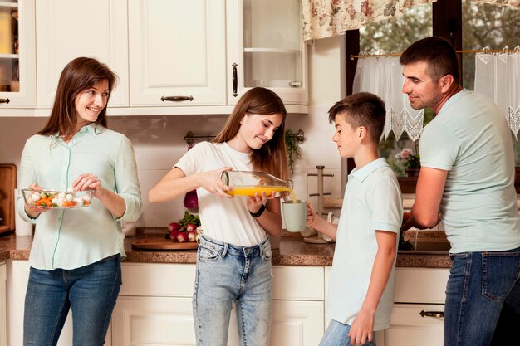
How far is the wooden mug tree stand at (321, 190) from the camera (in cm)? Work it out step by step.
Edges: (324, 165), (317, 212)
Physical span ≈ 20.0 cm
Apparent span = √((324 − 317)² + (212 − 165)²) = 48 px
Focal length ≈ 670 px
Depth = focal length × physical span / apparent span = 670 × 20.0 / 48 = 279.2 cm
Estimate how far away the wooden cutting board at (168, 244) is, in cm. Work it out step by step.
Edges: (131, 244), (198, 244)
Physical span ≈ 25.6 cm
Apparent span = 198 − 131 = 67 px
Depth = focal length × physical span / apparent span = 670 × 25.6 / 67 = 256.0 cm
